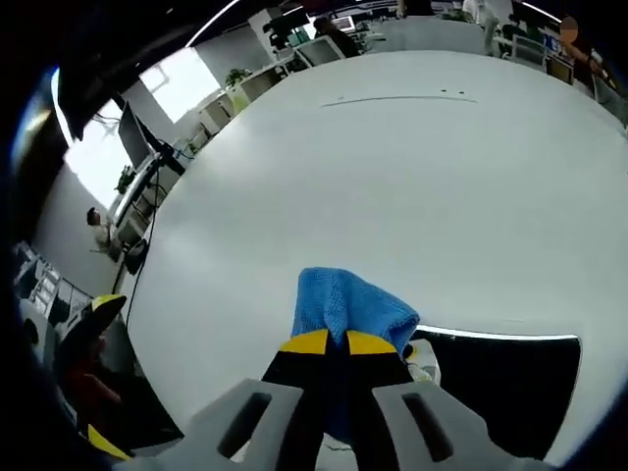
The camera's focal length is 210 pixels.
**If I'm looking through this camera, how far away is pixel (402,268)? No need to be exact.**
15 centimeters

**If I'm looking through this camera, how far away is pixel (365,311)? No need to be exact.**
11 centimeters

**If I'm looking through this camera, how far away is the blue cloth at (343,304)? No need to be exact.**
12 centimeters

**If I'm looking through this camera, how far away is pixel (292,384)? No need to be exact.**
6 centimeters

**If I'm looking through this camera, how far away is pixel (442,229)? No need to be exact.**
15 centimeters

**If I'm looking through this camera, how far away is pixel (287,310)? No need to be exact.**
16 centimeters

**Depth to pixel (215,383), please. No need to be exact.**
14 centimeters

